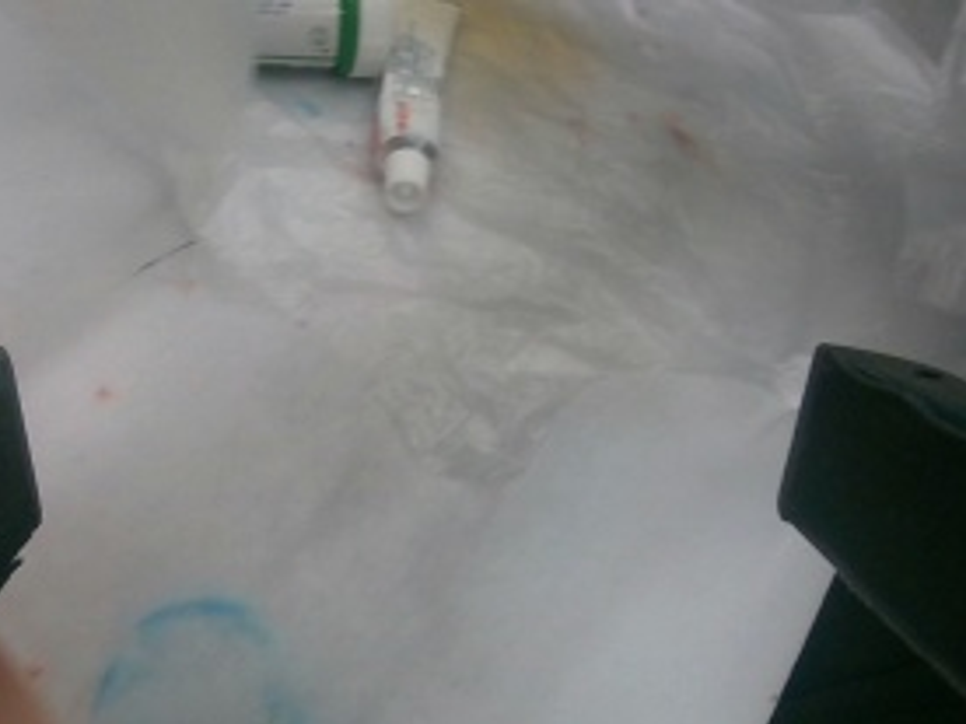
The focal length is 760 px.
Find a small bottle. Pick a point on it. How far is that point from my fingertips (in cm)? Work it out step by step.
Where the fingertips would meet: pixel (405, 387), depth ~ 10.8 cm
Small bottle: pixel (313, 47), depth ~ 27.1 cm
Forward = object depth - fingertip depth = 27.1 - 10.8 = 16.3 cm
Right of the fingertips ~ -2.6 cm
Down from the fingertips ~ -12.9 cm
Distance = sqrt(forward**2 + right**2 + down**2) = sqrt(16.3**2 + (-2.6)**2 + (-12.9)**2) = 20.9 cm
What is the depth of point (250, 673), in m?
0.172
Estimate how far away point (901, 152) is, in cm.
32.6
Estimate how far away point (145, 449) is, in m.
0.196
